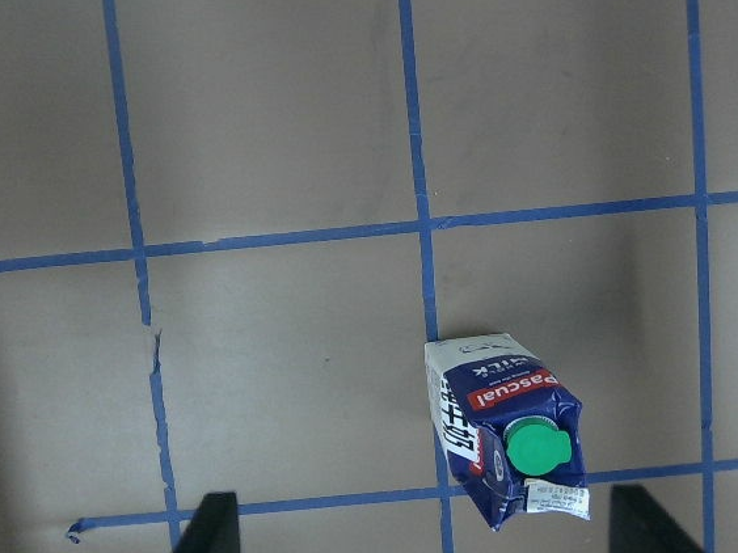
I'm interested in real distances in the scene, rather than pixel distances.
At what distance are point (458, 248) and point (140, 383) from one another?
0.303 metres

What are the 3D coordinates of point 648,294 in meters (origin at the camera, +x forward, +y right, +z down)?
(0.528, 0.243, 0.015)

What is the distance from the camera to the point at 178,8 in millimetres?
505

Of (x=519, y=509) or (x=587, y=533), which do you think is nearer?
(x=519, y=509)

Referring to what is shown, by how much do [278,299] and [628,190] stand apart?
314 mm

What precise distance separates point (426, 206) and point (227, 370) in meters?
0.225

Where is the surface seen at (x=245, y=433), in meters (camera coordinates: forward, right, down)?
(0.544, -0.110, 0.140)

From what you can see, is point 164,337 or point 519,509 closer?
point 519,509

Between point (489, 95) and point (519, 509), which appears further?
point (489, 95)

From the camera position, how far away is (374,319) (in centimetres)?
53.2

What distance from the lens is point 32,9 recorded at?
50.6 cm

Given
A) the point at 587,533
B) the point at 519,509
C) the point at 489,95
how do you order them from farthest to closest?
1. the point at 587,533
2. the point at 489,95
3. the point at 519,509

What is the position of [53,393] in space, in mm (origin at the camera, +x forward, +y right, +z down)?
(541, -280, 104)

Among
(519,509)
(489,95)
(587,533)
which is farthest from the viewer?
(587,533)

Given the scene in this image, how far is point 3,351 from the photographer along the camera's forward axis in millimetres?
537

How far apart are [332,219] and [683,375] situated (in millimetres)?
339

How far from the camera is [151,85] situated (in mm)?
512

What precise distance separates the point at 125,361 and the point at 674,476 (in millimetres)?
502

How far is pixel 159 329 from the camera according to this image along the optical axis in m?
0.534

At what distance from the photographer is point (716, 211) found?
52.0 cm

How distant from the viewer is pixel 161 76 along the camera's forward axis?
0.511 meters

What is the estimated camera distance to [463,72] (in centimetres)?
50.9

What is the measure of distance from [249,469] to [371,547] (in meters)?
0.132
